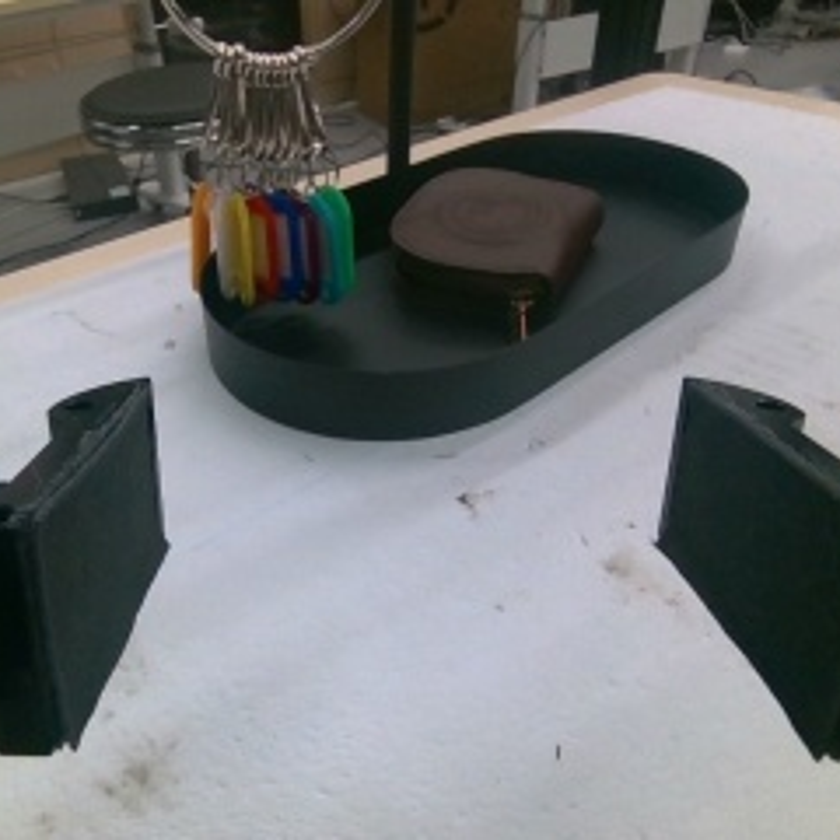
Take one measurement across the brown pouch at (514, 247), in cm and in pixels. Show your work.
True span ≈ 8.7 cm
Opposite edges: (405, 207), (579, 272)
Span in pixels = √((579 − 405)² + (272 − 207)²) = 186 px
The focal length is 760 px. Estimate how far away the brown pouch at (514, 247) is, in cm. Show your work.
Distance = focal length × true span ÷ span in pixels = 760 × 8.7 ÷ 186 = 35.5 cm
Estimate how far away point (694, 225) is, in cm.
40.6
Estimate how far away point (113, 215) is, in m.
2.099
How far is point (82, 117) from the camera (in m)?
1.116
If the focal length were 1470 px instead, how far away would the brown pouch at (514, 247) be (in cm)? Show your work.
Distance = focal length × true span ÷ span in pixels = 1470 × 8.7 ÷ 186 = 68.8 cm
